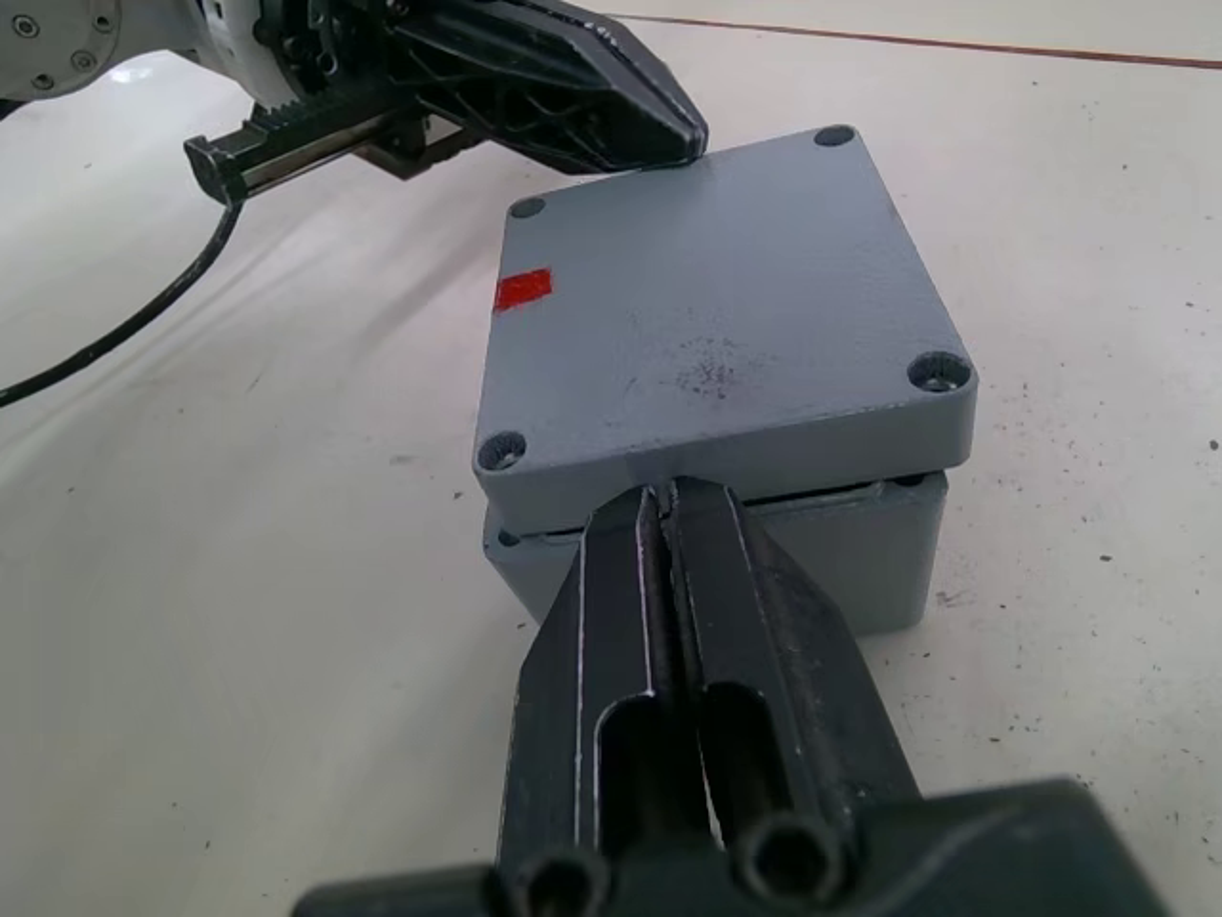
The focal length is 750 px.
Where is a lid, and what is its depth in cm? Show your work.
Pixel: (718, 316)
Edge pixels: (486, 363), (936, 290)
Size in pixels = sqrt((936 - 486)^2 + (363 - 290)^2) = 456 px
Actual size: about 6.6 cm
Depth = focal length * actual size / size in pixels = 750 * 6.6 / 456 = 10.9 cm
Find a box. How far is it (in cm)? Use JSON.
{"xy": [841, 556], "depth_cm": 10.9}
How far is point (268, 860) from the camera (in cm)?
12.0
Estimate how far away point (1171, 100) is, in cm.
21.3
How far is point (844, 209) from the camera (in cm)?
12.1
